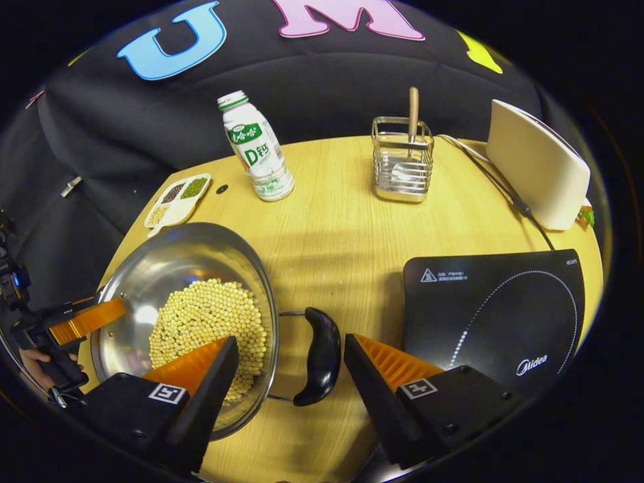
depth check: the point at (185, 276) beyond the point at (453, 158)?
No
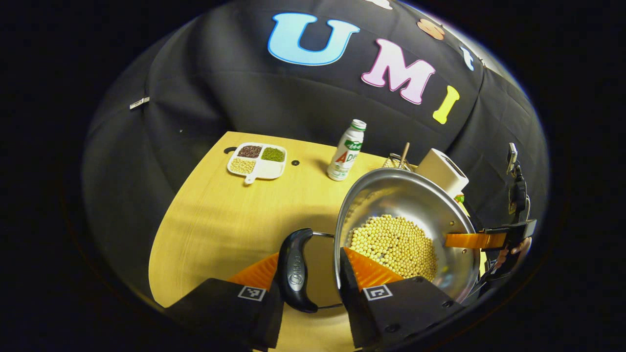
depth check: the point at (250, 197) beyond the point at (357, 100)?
No
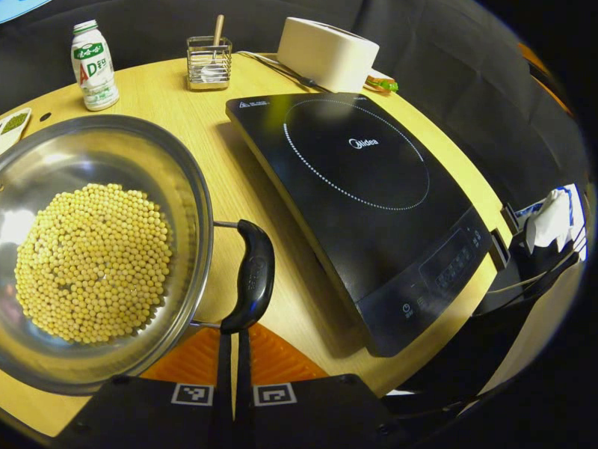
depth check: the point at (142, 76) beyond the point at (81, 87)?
Yes
